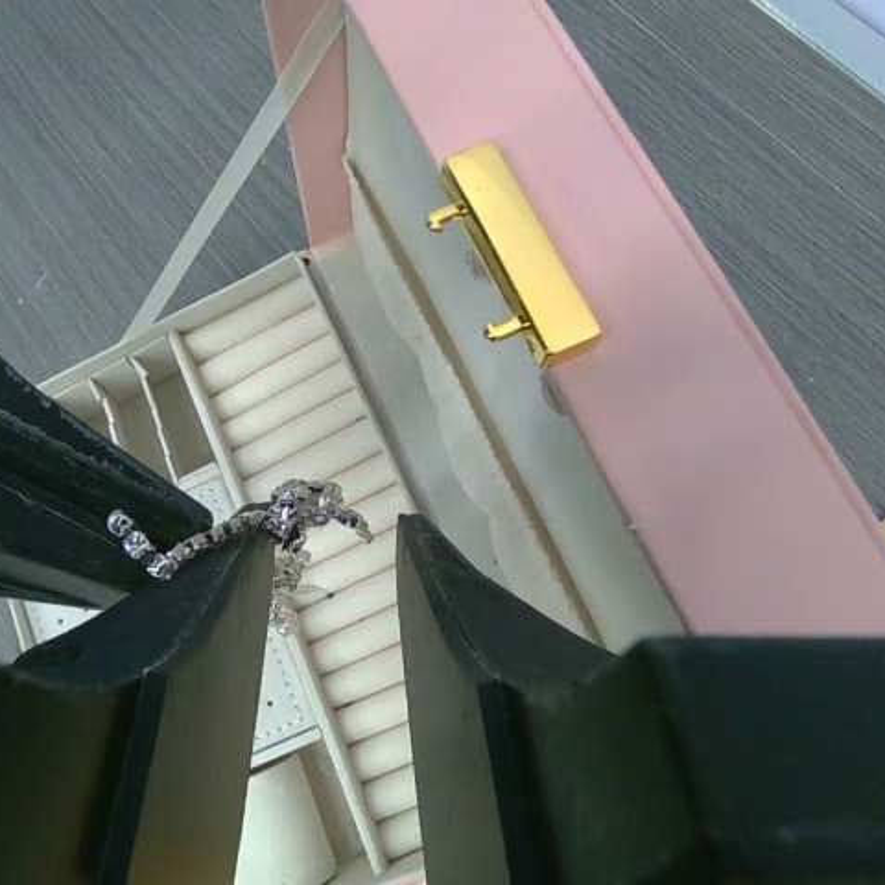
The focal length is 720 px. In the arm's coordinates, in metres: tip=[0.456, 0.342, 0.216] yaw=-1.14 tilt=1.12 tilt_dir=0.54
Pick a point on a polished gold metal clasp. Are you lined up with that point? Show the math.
Polished gold metal clasp: at (552, 318)
Spot straight below the gripper: (330, 528)
Gap right in the picture ~ 0.042 m
Gap up in the picture ~ 0.020 m
Picture right, in the arm's axes = (cos(yaw), sin(yaw)) = (cos(-1.14), sin(-1.14)) = (0.418, -0.909)
Picture up, in the arm's axes = (-sin(yaw), cos(yaw)) = (0.909, 0.418)
Move = gap right * picture right + gap up * picture up = 0.042 * (0.418, -0.909) + 0.020 * (0.909, 0.418) = (0.036, -0.030) m
New position = tip + move = (0.456, 0.342) + (0.036, -0.030) = (0.492, 0.312) m
Distance to move = sqrt(0.036**2 + (-0.030)**2) = 0.047 m
Lined up (within 0.02 m)? 0.047 >= 0.02, so no
